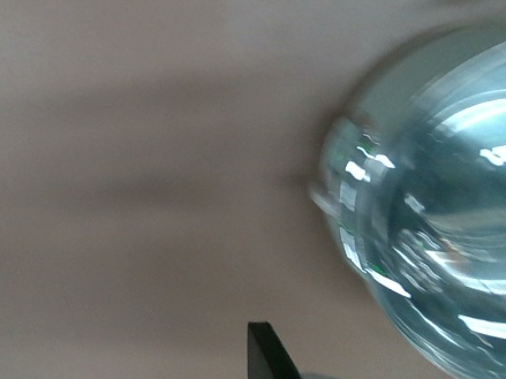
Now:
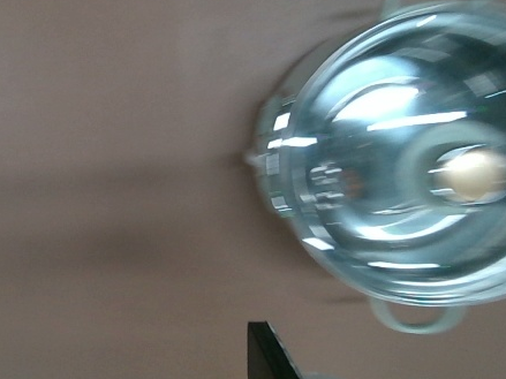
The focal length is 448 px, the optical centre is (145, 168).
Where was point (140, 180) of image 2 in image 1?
[185, 201]
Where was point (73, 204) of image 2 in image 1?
[111, 225]
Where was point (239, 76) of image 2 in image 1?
[303, 81]
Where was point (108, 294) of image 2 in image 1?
[154, 318]
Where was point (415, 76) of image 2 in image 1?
out of view
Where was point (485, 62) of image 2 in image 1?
out of view
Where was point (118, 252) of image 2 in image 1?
[162, 277]
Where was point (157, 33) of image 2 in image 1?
[201, 32]
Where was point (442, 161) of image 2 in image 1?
out of view
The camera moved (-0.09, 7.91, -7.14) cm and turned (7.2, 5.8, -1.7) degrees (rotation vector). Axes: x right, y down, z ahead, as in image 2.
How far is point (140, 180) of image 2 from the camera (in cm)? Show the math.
In image 1: (185, 201)
Lens distortion: small
Without the rotation = (185, 201) rotated by (-7.2, -5.8, 1.7) degrees = (138, 259)
Disparity in y = 259 − 180 = 79 px
Pixels from centre = 259 − 168 = 91 px
Depth = (focal length × move down − pixels from centre × move ahead) / disparity = (448 × 7.91 − 91 × (-7.14)) / 79 = (3543.68 − (-649.74)) / 79 = 4193.42 / 79 = 53.1 cm
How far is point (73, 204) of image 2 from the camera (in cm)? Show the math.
In image 1: (111, 225)
Lens distortion: small
Without the rotation = (111, 225) rotated by (-7.2, -5.8, 1.7) degrees = (61, 283)
Disparity in y = 283 − 204 = 79 px
Pixels from centre = 283 − 168 = 115 px
Depth = (focal length × move down − pixels from centre × move ahead) / disparity = (448 × 7.91 − 115 × (-7.14)) / 79 = (3543.68 − (-821.1)) / 79 = 4364.78 / 79 = 55.3 cm
